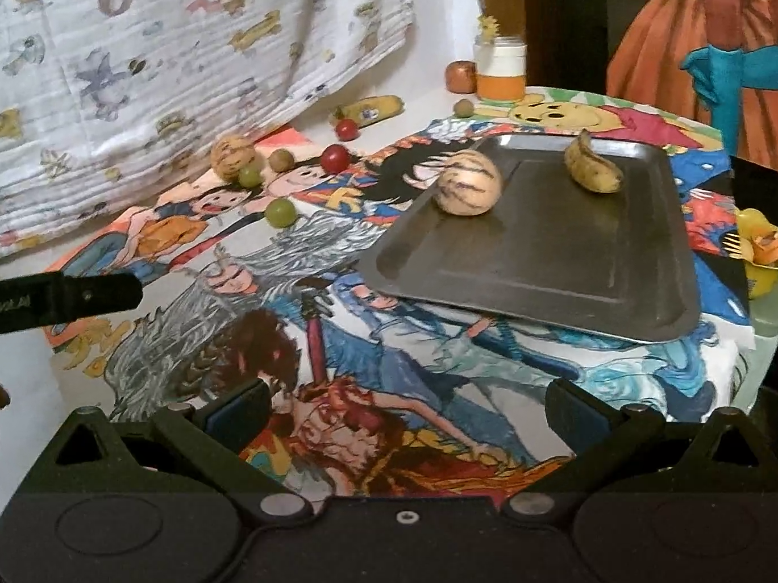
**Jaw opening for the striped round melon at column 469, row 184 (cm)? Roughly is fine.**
Approx. 5 centimetres.

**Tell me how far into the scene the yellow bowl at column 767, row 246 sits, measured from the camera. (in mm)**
Approx. 509 millimetres.

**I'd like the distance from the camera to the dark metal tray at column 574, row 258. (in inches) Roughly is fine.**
Approx. 10 inches.

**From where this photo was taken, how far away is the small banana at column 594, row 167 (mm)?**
Approx. 319 millimetres.

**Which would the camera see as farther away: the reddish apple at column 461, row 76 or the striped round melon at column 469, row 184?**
The reddish apple.

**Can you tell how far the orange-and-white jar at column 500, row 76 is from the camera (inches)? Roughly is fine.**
Approx. 23 inches.

